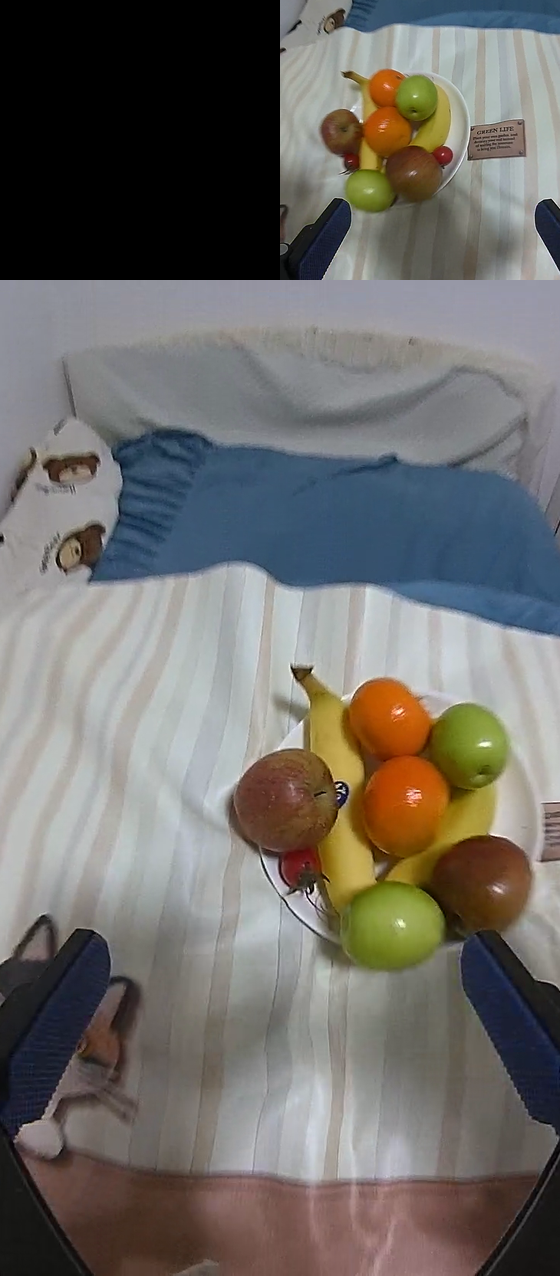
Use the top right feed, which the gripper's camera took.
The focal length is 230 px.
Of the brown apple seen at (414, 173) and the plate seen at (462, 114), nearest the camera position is the brown apple.
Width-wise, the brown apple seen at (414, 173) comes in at 56 mm.
